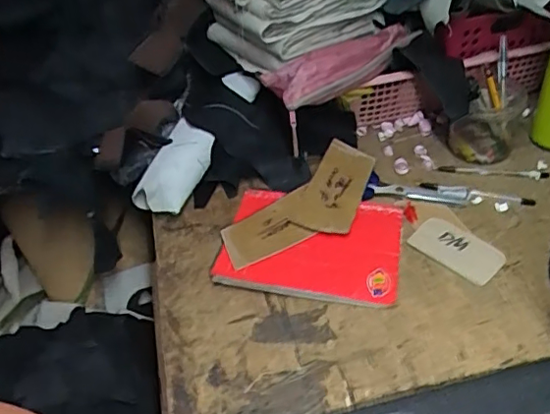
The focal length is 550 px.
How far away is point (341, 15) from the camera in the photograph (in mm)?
721

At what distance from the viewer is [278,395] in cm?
51.6

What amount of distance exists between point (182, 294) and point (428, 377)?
0.906ft

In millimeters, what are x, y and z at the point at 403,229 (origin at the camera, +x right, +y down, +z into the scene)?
(150, 26, 640)

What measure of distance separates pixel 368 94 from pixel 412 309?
309 millimetres

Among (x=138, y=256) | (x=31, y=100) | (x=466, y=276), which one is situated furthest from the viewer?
(x=138, y=256)

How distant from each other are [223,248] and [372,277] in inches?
6.82

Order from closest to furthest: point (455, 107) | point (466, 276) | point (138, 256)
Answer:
point (466, 276) < point (455, 107) < point (138, 256)

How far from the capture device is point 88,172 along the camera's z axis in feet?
2.63

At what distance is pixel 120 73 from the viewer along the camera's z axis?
31.34 inches

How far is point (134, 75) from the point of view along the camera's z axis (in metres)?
0.78

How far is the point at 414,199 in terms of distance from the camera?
680 mm

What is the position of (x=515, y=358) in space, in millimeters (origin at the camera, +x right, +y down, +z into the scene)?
(227, 143, 513)

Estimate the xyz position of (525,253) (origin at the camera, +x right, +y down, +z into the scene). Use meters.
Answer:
(0.279, 0.051, 0.604)

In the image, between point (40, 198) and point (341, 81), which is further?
point (40, 198)

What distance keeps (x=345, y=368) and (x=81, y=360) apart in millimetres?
398

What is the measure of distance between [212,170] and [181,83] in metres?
0.15

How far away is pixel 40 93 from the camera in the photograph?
77.6 centimetres

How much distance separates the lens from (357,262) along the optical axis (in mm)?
602

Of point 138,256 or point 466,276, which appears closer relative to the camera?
point 466,276

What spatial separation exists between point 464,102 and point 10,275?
942 millimetres

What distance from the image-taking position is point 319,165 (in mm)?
727

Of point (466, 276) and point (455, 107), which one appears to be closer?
point (466, 276)
